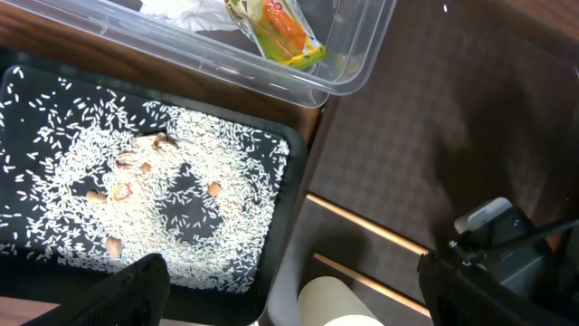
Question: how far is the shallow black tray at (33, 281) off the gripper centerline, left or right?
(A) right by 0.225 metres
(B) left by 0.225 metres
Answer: B

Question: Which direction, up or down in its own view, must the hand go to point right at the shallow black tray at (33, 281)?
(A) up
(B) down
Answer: B

